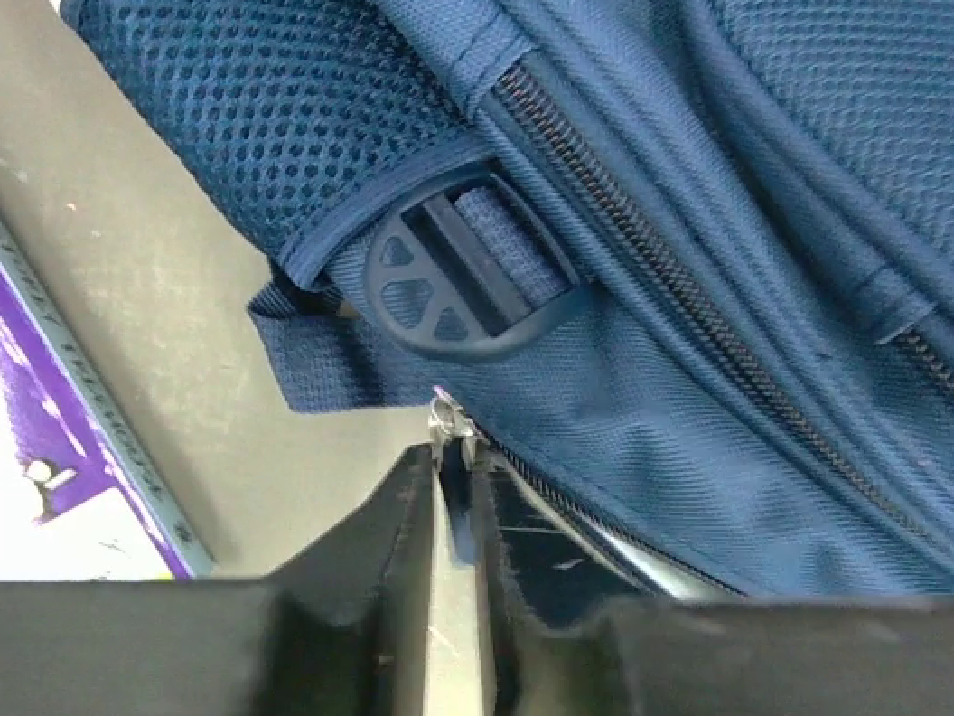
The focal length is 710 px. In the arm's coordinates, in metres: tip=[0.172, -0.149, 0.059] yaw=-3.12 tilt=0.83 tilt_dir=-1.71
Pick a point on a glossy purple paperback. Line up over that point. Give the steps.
Glossy purple paperback: pixel (6, 469)
Where the gripper would land: (451, 462)
Gap right in the picture ~ -0.102 m
Gap up in the picture ~ -0.004 m
Picture right, in the arm's axes = (cos(yaw), sin(yaw)) = (cos(-3.12), sin(-3.12)) = (-1.000, -0.022)
Picture up, in the arm's axes = (-sin(yaw), cos(yaw)) = (0.022, -1.000)
Move = gap right * picture right + gap up * picture up = -0.102 * (-1.000, -0.022) + (-0.004) * (0.022, -1.000) = (0.102, 0.006) m
Target = tip + move = (0.172, -0.149) + (0.102, 0.006) = (0.274, -0.143) m
Distance to move = sqrt(0.102**2 + 0.006**2) = 0.102 m
Lined up before the move (within 0.02 m)? 0.102 >= 0.02, so no
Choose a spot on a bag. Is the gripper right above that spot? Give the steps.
Bag: pixel (664, 197)
Where the gripper would land: (451, 462)
Gap right in the picture ~ 0.031 m
Gap up in the picture ~ 0.050 m
Picture right, in the arm's axes = (cos(yaw), sin(yaw)) = (cos(-3.12), sin(-3.12)) = (-1.000, -0.022)
Picture up, in the arm's axes = (-sin(yaw), cos(yaw)) = (0.022, -1.000)
Move = gap right * picture right + gap up * picture up = 0.031 * (-1.000, -0.022) + 0.050 * (0.022, -1.000) = (-0.030, -0.051) m
Target = tip + move = (0.172, -0.149) + (-0.030, -0.051) = (0.142, -0.200) m
Distance to move = sqrt((-0.030)**2 + (-0.051)**2) = 0.059 m
Lined up (within 0.02 m)? 0.059 >= 0.02, so no
